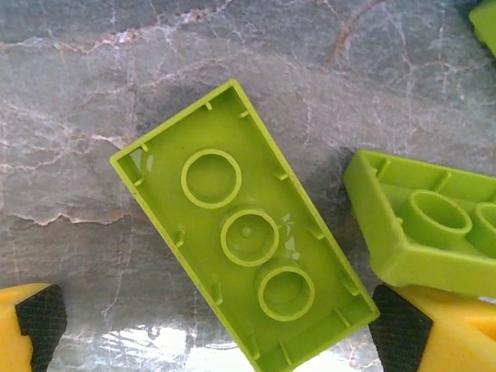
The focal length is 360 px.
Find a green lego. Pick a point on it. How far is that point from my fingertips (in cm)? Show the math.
Where the fingertips would meet: pixel (216, 297), depth: about 9.4 cm
Green lego: pixel (208, 175), depth: about 8.5 cm
Ahead = object depth - fingertip depth = 8.5 - 9.4 = -0.9 cm
Right of the fingertips: about -0.2 cm
Down from the fingertips: about -3.2 cm
Distance = sqrt(ahead^2 + right^2 + down^2) = sqrt((-0.9)^2 + (-0.2)^2 + (-3.2)^2) = 3.3 cm
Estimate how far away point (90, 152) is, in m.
0.089
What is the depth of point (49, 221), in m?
0.091
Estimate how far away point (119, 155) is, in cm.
8.1
